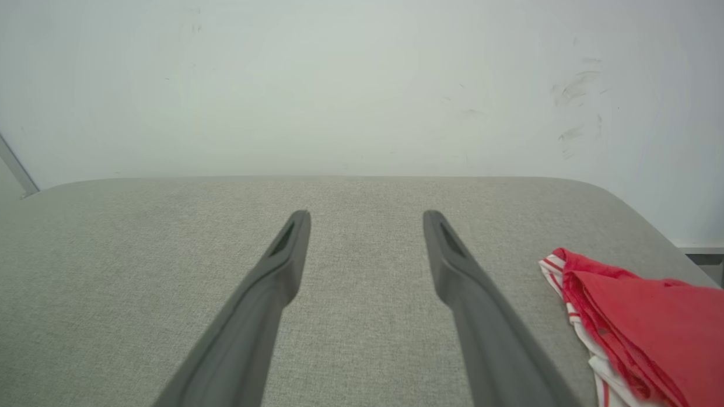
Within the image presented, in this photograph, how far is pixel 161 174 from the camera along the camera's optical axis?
75.1 cm

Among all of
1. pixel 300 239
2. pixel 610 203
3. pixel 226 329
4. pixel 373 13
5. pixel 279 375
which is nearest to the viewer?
pixel 226 329

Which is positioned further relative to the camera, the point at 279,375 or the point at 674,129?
the point at 674,129

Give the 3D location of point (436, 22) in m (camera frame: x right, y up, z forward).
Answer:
(0.139, 0.338, 0.519)

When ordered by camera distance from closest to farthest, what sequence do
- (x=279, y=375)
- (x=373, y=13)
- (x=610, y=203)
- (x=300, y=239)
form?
(x=300, y=239)
(x=279, y=375)
(x=610, y=203)
(x=373, y=13)

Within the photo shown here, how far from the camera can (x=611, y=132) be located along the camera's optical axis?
1.871 feet

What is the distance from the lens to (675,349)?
0.18 metres

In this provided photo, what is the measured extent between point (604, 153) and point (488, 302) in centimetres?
73.1

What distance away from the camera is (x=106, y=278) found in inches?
12.17

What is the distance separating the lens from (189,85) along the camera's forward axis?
2.046 feet

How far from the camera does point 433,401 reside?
0.655 feet

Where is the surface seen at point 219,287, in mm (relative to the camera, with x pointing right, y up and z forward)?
(-146, -87, 291)

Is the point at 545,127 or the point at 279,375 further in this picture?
the point at 545,127

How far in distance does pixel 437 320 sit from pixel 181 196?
441 mm

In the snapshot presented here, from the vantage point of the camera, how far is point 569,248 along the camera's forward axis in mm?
317

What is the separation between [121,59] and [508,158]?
89.4 centimetres

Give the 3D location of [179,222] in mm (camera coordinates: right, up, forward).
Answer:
(-257, -27, 397)

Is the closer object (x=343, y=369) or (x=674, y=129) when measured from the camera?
(x=343, y=369)

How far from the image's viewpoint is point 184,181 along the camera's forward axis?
1.762 feet

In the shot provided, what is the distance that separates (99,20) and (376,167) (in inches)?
26.70

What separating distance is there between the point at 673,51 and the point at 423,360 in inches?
28.27

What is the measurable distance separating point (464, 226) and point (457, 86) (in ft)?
1.13

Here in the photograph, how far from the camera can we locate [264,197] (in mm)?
447
